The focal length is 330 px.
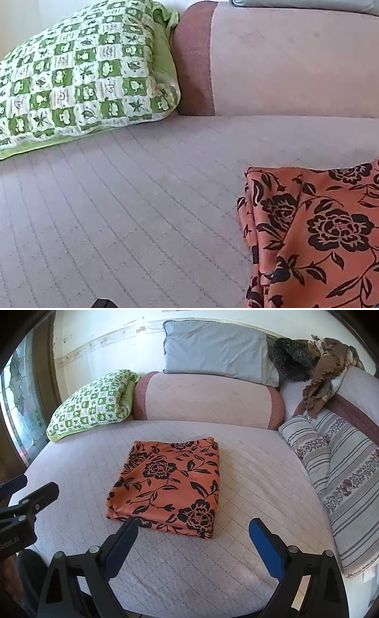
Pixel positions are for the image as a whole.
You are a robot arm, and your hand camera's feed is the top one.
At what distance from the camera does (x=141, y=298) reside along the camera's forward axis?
28.8 cm

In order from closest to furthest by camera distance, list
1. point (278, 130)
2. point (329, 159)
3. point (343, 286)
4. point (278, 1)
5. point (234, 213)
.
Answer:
point (343, 286) < point (234, 213) < point (329, 159) < point (278, 130) < point (278, 1)

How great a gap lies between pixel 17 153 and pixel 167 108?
0.323 meters

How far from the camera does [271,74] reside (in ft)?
2.264

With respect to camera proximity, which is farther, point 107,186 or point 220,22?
point 220,22

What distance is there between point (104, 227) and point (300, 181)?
246mm

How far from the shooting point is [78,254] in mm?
342

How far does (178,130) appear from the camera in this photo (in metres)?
0.612

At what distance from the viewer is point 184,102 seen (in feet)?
2.383

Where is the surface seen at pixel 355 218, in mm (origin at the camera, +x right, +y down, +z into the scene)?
(182, 67, 324)

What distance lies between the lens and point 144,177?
47.3cm

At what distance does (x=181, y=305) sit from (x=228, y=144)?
32.3 centimetres

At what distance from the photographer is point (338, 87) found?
26.25 inches

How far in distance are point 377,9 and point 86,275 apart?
866mm

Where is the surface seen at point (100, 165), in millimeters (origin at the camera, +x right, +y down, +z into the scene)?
(-144, 16, 519)

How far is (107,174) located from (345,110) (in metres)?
0.518

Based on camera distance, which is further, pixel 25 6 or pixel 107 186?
pixel 25 6

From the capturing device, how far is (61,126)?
24.14 inches

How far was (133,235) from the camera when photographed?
0.363 m

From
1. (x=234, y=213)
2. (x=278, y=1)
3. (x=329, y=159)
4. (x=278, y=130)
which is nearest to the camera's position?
(x=234, y=213)

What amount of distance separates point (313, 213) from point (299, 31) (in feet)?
1.644

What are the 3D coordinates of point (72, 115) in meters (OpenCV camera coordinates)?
(-0.227, -0.080, 0.613)

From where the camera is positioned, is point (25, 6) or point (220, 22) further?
point (25, 6)
